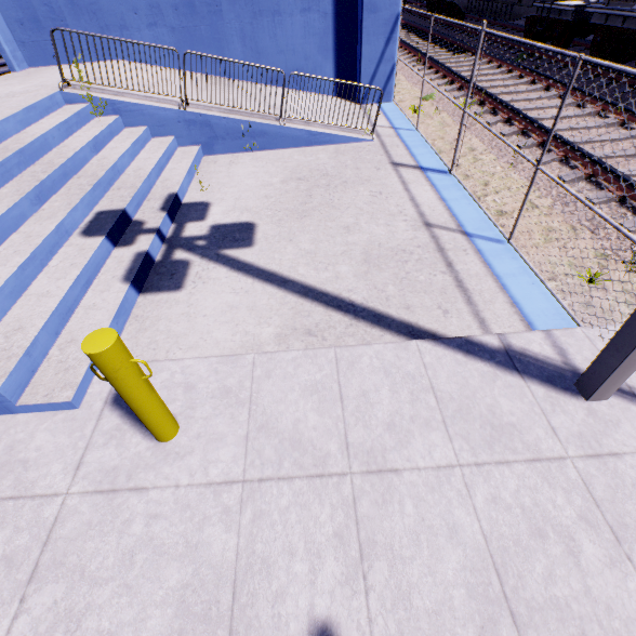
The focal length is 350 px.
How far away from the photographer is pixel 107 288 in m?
4.18

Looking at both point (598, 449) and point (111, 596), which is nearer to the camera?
point (111, 596)

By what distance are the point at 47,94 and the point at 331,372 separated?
7.94 metres

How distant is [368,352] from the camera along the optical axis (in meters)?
3.47

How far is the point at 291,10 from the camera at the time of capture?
8.70 metres

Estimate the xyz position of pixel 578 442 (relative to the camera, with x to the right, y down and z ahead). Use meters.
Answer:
(2.00, 0.96, 2.75)

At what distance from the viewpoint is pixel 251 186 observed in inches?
257

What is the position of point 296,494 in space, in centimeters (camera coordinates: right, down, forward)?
(-16, 130, 257)

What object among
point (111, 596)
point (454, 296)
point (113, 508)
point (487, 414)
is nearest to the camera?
point (111, 596)

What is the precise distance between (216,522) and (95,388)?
1.84 m

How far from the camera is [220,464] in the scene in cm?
275

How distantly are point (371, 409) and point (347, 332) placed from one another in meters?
1.00

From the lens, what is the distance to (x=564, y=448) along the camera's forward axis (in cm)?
273

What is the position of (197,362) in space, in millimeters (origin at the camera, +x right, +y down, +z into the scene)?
(-1223, 451, 3475)

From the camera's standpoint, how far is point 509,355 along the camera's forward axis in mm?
3363

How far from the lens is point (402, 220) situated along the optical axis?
17.6 ft

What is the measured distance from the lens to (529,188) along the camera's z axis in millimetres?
4222

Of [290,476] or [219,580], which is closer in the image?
[219,580]

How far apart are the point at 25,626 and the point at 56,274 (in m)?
3.36

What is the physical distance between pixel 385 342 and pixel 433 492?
1.43 metres

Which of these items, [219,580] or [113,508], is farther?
[113,508]

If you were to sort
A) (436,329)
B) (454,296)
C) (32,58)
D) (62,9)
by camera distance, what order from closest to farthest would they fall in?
(436,329)
(454,296)
(62,9)
(32,58)

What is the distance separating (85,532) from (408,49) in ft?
60.7
